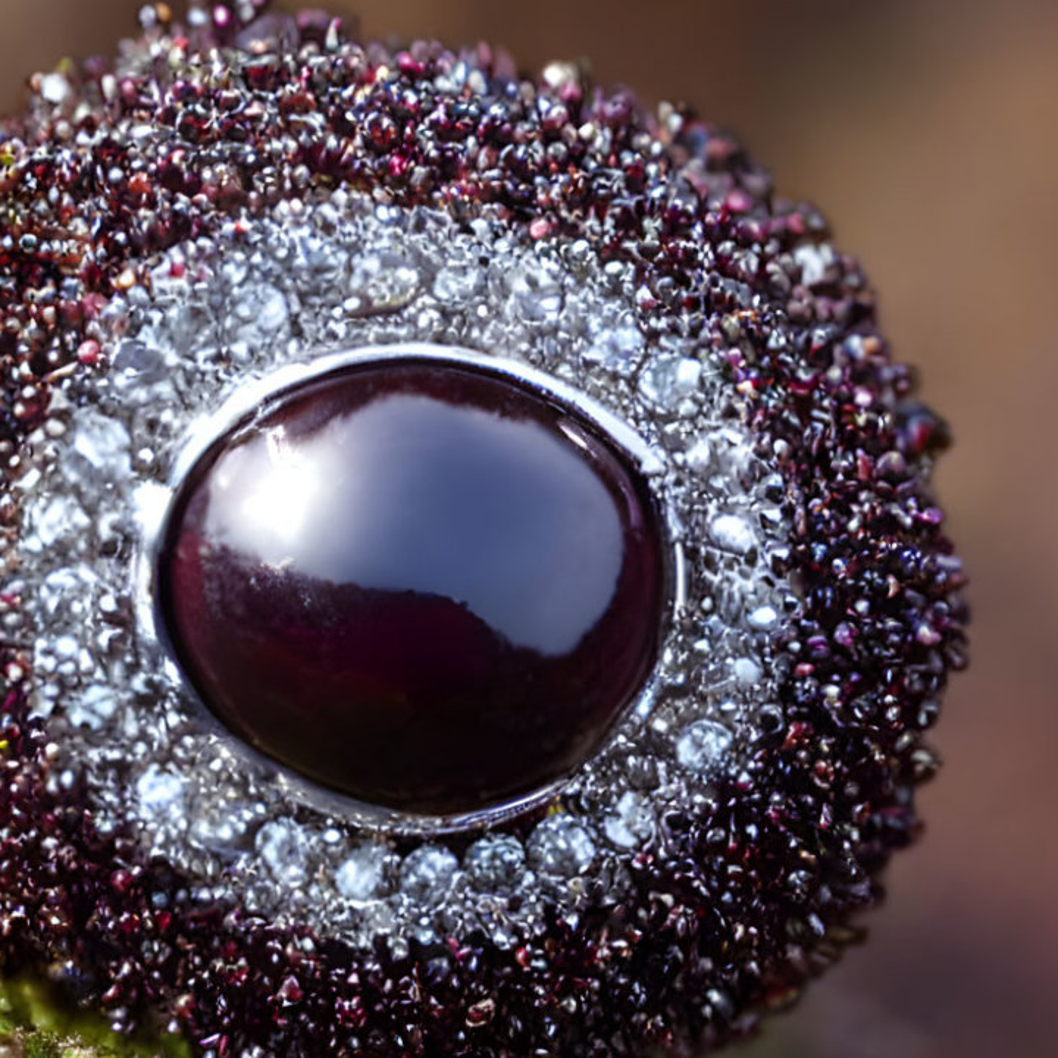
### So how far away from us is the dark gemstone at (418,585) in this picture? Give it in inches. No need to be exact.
2 inches

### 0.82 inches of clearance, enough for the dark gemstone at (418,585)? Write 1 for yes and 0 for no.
1

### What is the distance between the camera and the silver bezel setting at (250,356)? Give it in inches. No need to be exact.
2 inches

